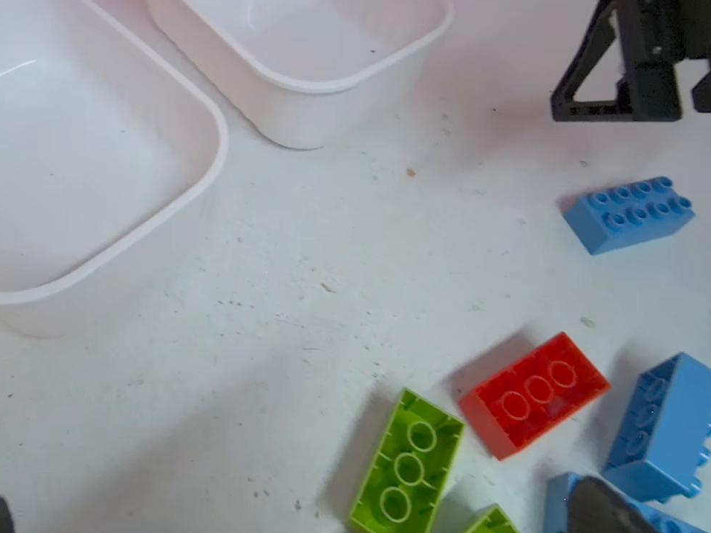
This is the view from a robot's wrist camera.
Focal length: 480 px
**closer one? pixel x=624, y=155 / pixel x=154, y=233
[a] pixel x=624, y=155 [b] pixel x=154, y=233**
[b]

**Please report the distance between the lens and pixel x=209, y=500.
[a] 40.7 cm [b] 22.4 cm**
[b]

**So how far away from us is pixel x=573, y=306 in this picture?
[a] 16.7 cm [b] 32.5 cm**
[b]

**Estimate depth: pixel x=194, y=153.
[a] 8.6 cm [b] 55.1 cm [c] 29.6 cm [d] 15.9 cm**
[c]

**Please tell me the depth of pixel x=186, y=446 as seen from the camera.
[a] 46.9 cm [b] 190.1 cm [c] 23.3 cm [d] 94.4 cm**
[c]

**Let me know the depth of pixel x=289, y=296.
[a] 28.7 cm [b] 16.6 cm**
[a]

**How much distance lies between pixel x=186, y=446 and pixel x=154, y=233, point to point?
[a] 10.1 cm [b] 5.1 cm**
[a]

